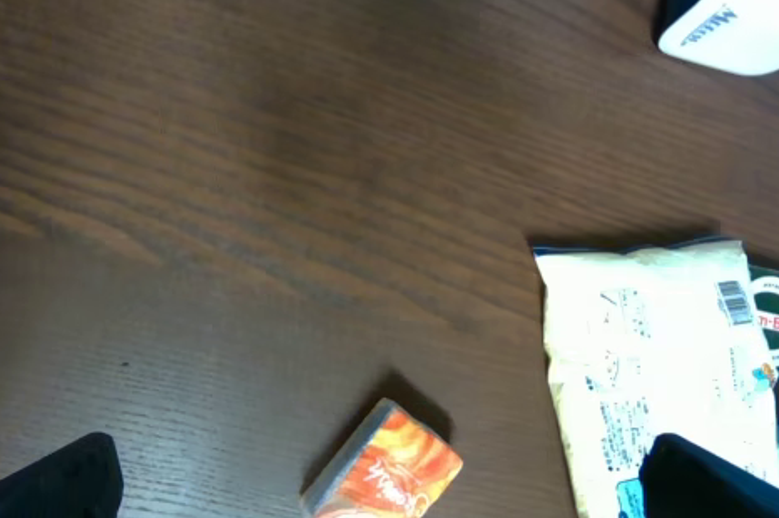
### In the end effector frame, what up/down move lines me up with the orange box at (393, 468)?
Down by 5.4 inches

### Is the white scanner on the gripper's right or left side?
Right

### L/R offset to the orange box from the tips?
Right by 0.3 inches

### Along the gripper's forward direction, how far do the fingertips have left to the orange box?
5.3 inches

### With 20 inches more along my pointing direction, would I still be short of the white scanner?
No

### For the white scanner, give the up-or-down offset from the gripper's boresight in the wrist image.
Up by 2.7 inches

